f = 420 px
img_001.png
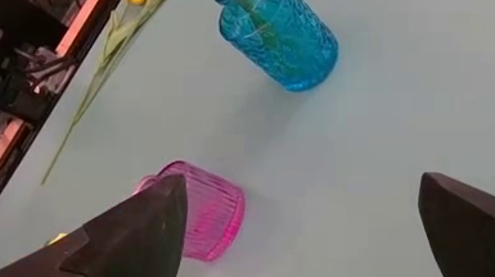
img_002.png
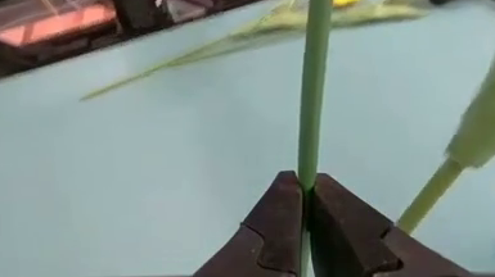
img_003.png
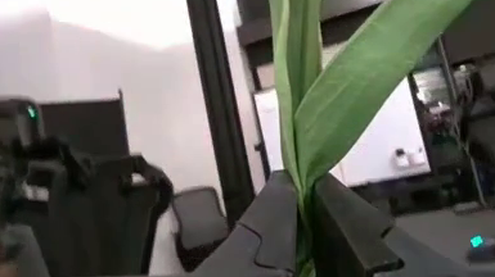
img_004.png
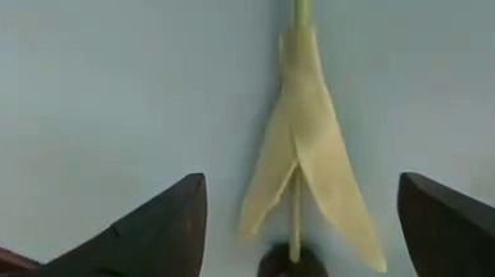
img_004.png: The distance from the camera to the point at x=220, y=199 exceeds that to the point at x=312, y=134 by 5.4cm.
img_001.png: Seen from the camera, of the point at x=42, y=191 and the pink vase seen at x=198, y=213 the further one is the point at x=42, y=191.
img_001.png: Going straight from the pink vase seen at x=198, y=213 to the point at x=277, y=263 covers 6.9cm.
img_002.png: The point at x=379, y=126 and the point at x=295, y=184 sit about 24.6cm from each other.
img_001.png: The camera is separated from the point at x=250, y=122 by 38.2cm.
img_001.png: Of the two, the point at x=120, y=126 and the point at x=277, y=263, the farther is the point at x=120, y=126.
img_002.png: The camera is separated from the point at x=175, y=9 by 50.5cm.
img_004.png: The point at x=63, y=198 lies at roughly 22.3cm from the camera.
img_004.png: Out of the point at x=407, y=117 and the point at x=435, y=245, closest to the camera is the point at x=435, y=245.
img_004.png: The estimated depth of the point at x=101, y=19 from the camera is 14.9cm.
